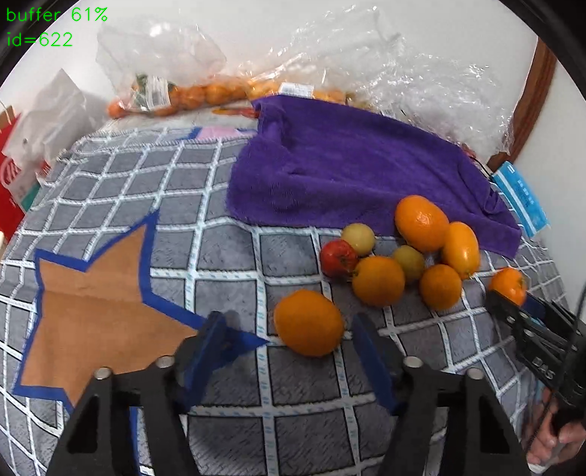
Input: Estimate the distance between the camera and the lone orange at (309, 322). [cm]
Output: 10.2
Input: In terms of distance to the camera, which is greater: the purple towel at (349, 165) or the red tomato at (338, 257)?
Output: purple towel
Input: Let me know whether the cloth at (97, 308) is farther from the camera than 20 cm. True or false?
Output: False.
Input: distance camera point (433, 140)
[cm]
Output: 31.2
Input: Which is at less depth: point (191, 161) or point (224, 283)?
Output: point (224, 283)
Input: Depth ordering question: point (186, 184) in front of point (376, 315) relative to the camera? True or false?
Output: False.
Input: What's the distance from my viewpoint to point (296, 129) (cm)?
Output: 25.4
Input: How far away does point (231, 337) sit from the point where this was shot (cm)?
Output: 10.7
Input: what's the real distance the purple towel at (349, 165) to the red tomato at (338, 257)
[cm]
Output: 13.7
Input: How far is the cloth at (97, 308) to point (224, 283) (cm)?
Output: 8.6
